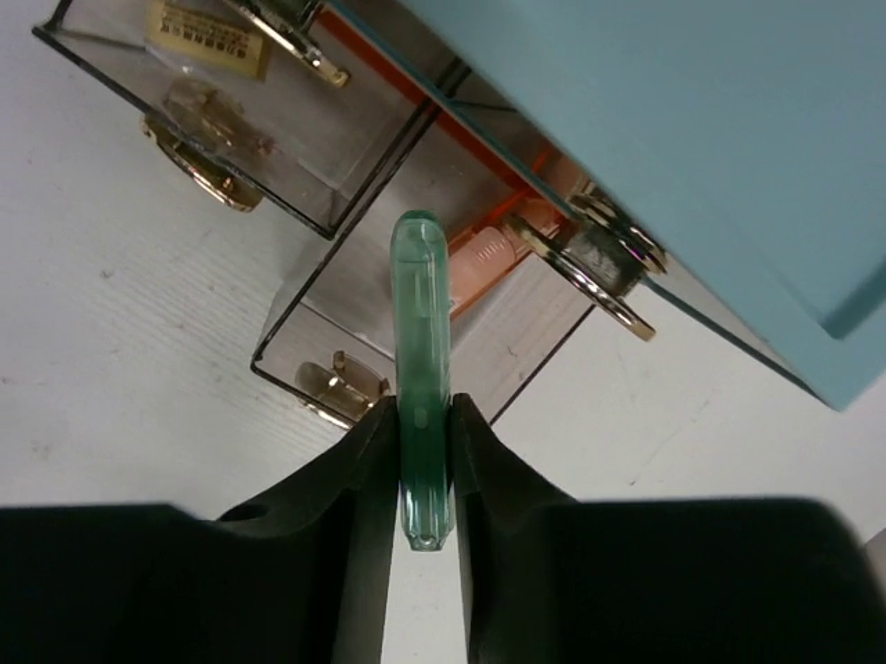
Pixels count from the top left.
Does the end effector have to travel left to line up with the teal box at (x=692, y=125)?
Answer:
no
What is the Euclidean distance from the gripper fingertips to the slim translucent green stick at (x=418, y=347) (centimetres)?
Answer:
2.6 cm
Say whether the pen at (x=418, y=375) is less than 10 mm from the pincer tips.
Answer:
no
